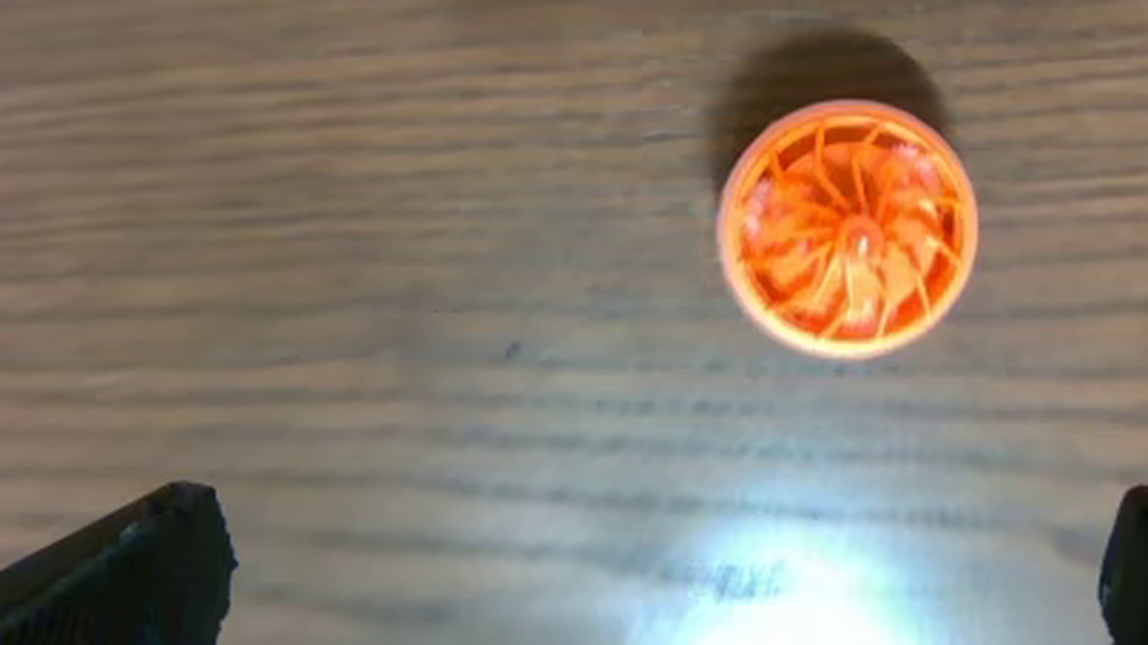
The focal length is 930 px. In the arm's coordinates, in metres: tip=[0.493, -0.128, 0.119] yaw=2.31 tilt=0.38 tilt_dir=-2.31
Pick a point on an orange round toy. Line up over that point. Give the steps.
Orange round toy: pixel (848, 208)
Where the gripper would land: (665, 312)
Gap right in the picture ≈ 0.036 m
Gap up in the picture ≈ 0.026 m
Picture right, in the arm's axes = (cos(yaw), sin(yaw)) = (cos(2.31), sin(2.31)) = (-0.674, 0.739)
Picture up, in the arm's axes = (-sin(yaw), cos(yaw)) = (-0.739, -0.674)
Move = gap right * picture right + gap up * picture up = 0.036 * (-0.674, 0.739) + 0.026 * (-0.739, -0.674) = (-0.043, 0.009) m
New position = tip + move = (0.493, -0.128) + (-0.043, 0.009) = (0.450, -0.119) m
Length of the move = sqrt((-0.043)^2 + 0.009^2) = 0.044 m
Lined up already (within 0.02 m)? 0.044 >= 0.02, so no
